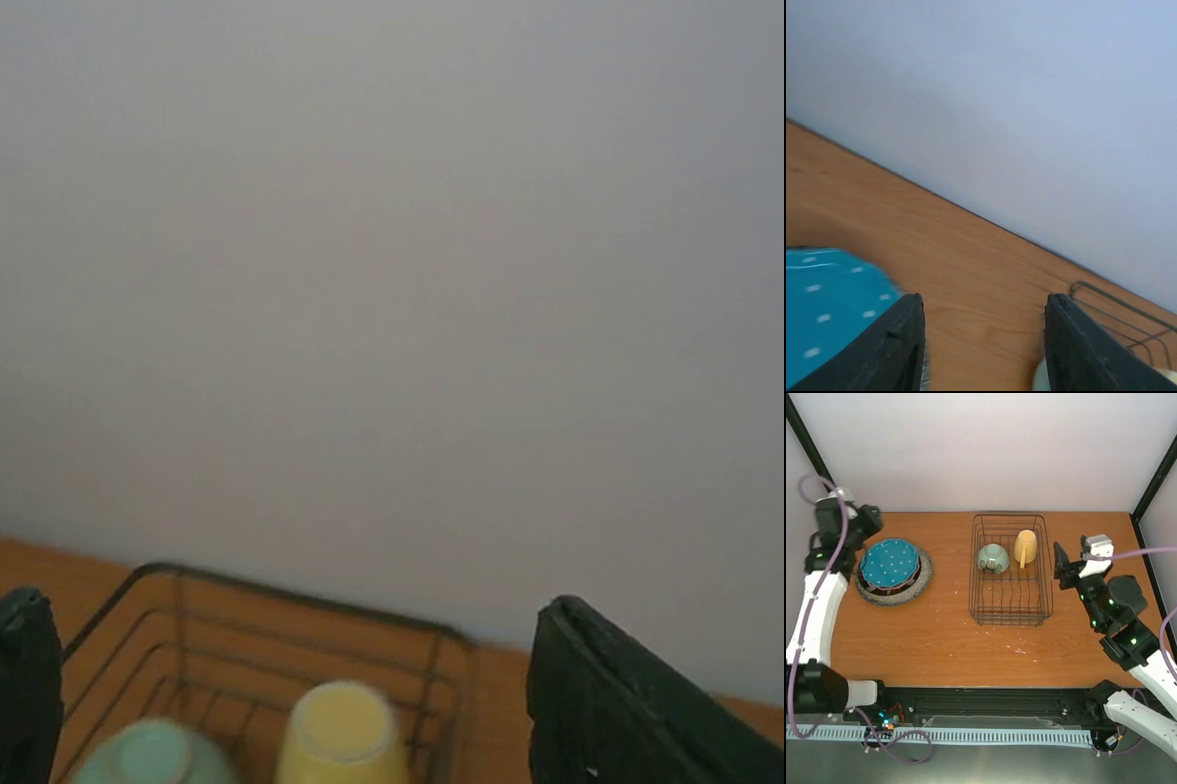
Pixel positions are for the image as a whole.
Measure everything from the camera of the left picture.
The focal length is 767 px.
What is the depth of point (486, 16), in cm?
49.7
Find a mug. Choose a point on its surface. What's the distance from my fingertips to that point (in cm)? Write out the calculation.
Where the fingertips would meet: pixel (297, 619), depth ≈ 9.6 cm
Mug: pixel (341, 753), depth ≈ 40.7 cm
Ahead = object depth - fingertip depth = 40.7 - 9.6 = 31.1 cm
Right of the fingertips ≈ 2.9 cm
Down from the fingertips ≈ 17.9 cm
Straight-line distance = √(ahead² + right² + down²) = √(31.1² + 2.9² + 17.9²) = 36.0 cm
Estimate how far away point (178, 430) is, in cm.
69.0
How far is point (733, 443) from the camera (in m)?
0.54
